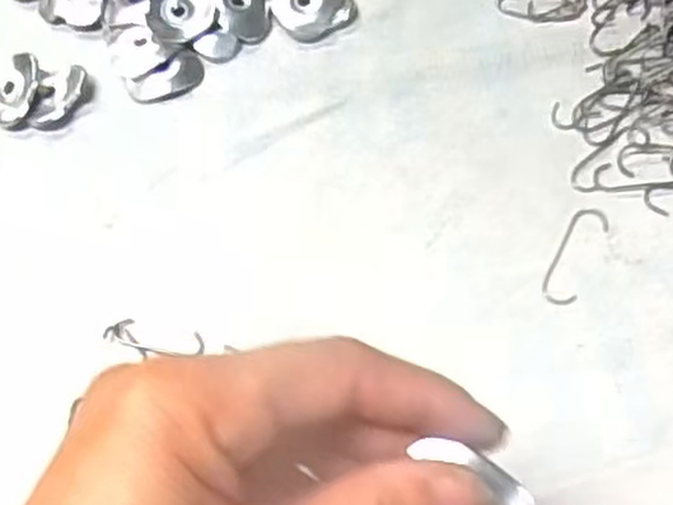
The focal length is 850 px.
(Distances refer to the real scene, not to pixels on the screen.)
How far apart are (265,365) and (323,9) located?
0.929ft

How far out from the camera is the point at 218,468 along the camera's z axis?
165mm

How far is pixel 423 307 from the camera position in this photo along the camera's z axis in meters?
0.354

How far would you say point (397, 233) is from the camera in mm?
369

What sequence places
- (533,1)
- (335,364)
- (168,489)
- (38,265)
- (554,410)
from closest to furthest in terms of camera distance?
(168,489), (335,364), (554,410), (38,265), (533,1)

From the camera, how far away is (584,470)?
32.4cm

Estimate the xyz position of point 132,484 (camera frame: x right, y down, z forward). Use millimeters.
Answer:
(-37, 43, 156)

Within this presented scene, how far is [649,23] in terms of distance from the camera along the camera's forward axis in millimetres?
404

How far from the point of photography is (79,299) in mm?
362

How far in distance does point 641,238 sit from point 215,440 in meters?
0.255

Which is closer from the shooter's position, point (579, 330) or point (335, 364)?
point (335, 364)

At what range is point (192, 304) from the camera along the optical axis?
356mm

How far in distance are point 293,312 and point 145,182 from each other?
94 mm

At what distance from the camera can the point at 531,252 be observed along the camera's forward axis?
0.364m

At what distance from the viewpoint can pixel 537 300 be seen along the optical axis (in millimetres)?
355

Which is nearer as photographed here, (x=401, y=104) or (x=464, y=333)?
(x=464, y=333)

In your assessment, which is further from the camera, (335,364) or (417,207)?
(417,207)

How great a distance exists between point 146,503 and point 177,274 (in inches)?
8.43

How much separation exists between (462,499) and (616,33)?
11.51 inches

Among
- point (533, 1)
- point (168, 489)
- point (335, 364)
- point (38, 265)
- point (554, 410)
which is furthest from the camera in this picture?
point (533, 1)

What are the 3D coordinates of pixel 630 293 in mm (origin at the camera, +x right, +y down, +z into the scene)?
(123, 17, 354)

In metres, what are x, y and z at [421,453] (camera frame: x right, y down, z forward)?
(0.020, 0.047, 0.198)

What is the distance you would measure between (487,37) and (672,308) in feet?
0.506
